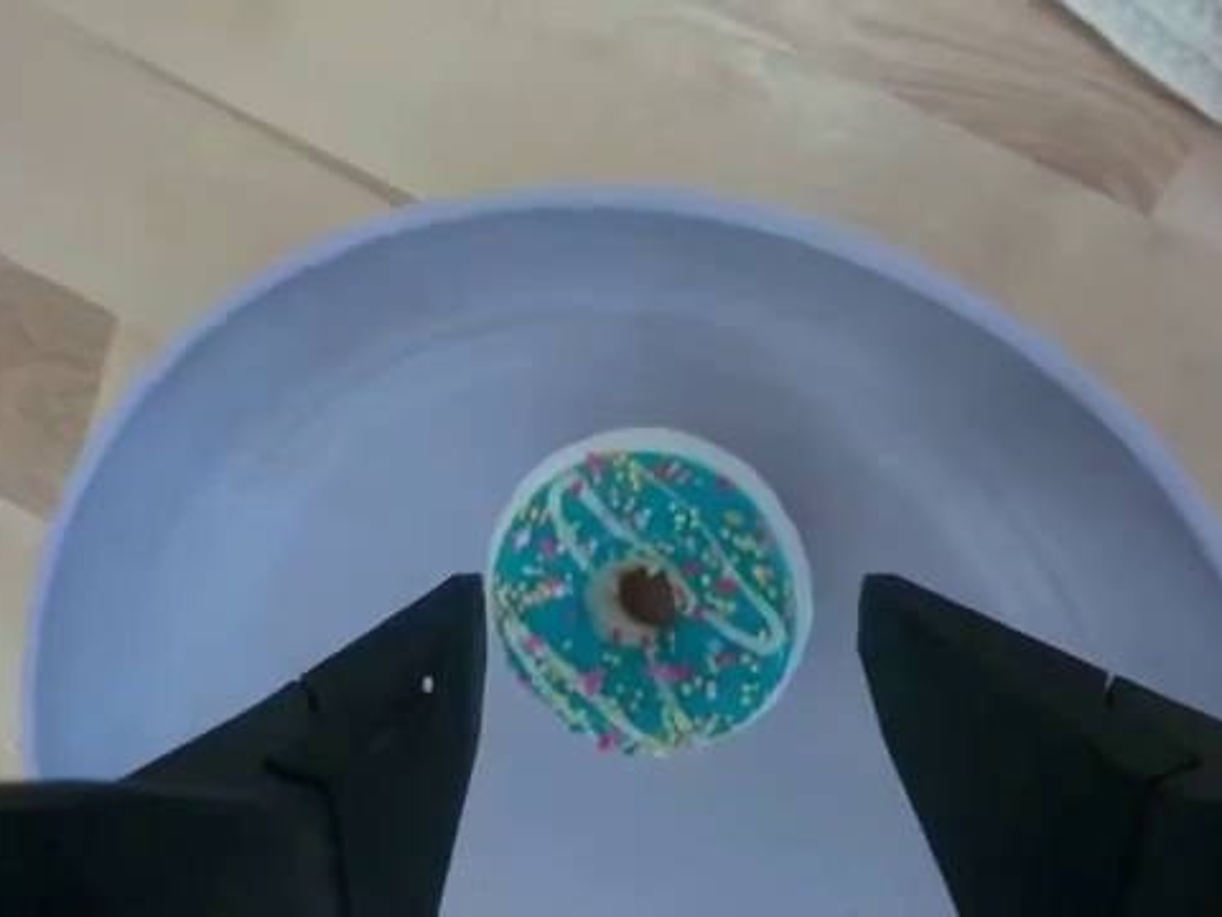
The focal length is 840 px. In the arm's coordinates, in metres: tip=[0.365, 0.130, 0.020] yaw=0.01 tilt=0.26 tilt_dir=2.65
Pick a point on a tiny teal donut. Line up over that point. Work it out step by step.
Tiny teal donut: at (645, 599)
Where the gripper would land: (680, 607)
Gap right in the picture ≈ -0.005 m
Gap up in the picture ≈ 0.001 m
Picture right, in the arm's axes = (cos(yaw), sin(yaw)) = (cos(0.01), sin(0.01)) = (1.000, 0.010)
Picture up, in the arm's axes = (-sin(yaw), cos(yaw)) = (-0.010, 1.000)
Move = gap right × picture right + gap up × picture up = -0.005 × (1.000, 0.010) + 0.001 × (-0.010, 1.000) = (-0.005, 0.001) m
Target = tip + move = (0.365, 0.130) + (-0.005, 0.001) = (0.360, 0.131) m
Length of the move = √((-0.005)² + 0.001²) = 0.005 m
Lined up before moving (within 0.02 m)? 0.005 < 0.02, so yes
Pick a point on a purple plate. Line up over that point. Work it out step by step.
Purple plate: at (240, 513)
Where the gripper would land: (680, 607)
Gap right in the picture ≈ -0.074 m
Gap up in the picture ≈ 0.005 m
Picture right, in the arm's axes = (cos(yaw), sin(yaw)) = (cos(0.01), sin(0.01)) = (1.000, 0.010)
Picture up, in the arm's axes = (-sin(yaw), cos(yaw)) = (-0.010, 1.000)
Move = gap right × picture right + gap up × picture up = -0.074 × (1.000, 0.010) + 0.005 × (-0.010, 1.000) = (-0.074, 0.004) m
Target = tip + move = (0.365, 0.130) + (-0.074, 0.004) = (0.291, 0.134) m
Length of the move = √((-0.074)² + 0.004²) = 0.074 m
Lined up before moving (within 0.02 m)? 0.074 ≥ 0.02, so no
